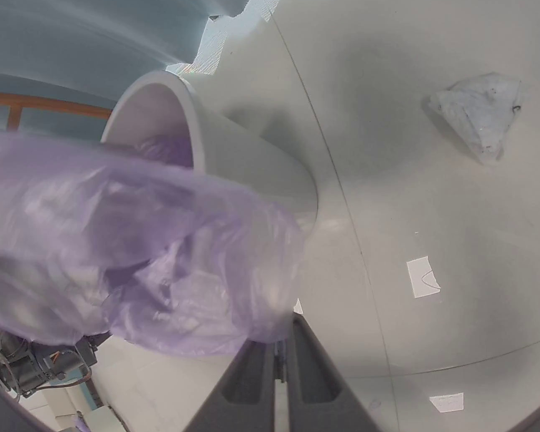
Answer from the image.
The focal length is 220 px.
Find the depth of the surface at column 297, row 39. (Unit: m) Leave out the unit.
0.308
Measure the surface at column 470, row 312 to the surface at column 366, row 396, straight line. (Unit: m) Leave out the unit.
0.205
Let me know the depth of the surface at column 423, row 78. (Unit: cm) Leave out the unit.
21.2
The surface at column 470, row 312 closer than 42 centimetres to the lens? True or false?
true
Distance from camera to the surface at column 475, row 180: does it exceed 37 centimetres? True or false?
false
